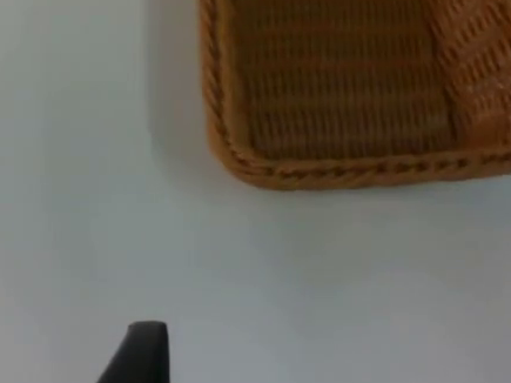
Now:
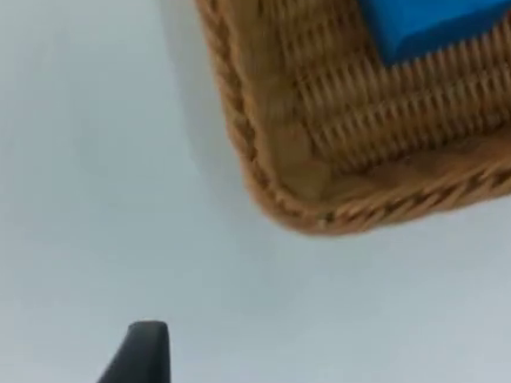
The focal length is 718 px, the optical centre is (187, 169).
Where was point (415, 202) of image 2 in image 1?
[335, 174]
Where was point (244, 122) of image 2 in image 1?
[217, 86]
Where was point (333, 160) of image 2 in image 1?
[264, 151]
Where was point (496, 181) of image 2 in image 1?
[397, 171]
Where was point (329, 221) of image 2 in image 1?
[269, 174]
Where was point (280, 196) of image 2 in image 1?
[233, 147]
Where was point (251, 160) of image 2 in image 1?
[216, 114]
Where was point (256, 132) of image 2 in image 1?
[225, 95]
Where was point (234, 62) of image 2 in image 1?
[216, 40]
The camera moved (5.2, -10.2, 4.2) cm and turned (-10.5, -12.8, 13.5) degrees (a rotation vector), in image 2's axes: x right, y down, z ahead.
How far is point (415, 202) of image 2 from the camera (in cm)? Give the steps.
Match in image 1: (335, 174)
Lens distortion: small
Corrected for the turn = (335, 174) rotated by (10.5, 12.8, -13.5) degrees = (498, -22)
Shift in y = -22 − 202 = -224 px
Pixels from centre = -22 − 169 = -191 px
Depth = (focal length × move down − pixels from centre × move ahead) ÷ shift = (718 × (-10.2) − (-191) × 4.2) ÷ (-224) = (-7323.6 − (-802.2)) ÷ (-224) = -6521.4 ÷ (-224) = 29.1 cm
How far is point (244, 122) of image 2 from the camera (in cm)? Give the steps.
Match in image 1: (217, 86)
Lens distortion: small
Corrected for the turn = (217, 86) rotated by (10.5, 12.8, -13.5) degrees = (347, -81)
Shift in y = -81 − 122 = -203 px
Pixels from centre = -81 − 169 = -250 px
Depth = (focal length × move down − pixels from centre × move ahead) ÷ shift = (718 × (-10.2) − (-250) × 4.2) ÷ (-203) = (-7323.6 − (-1050)) ÷ (-203) = -6273.6 ÷ (-203) = 30.9 cm
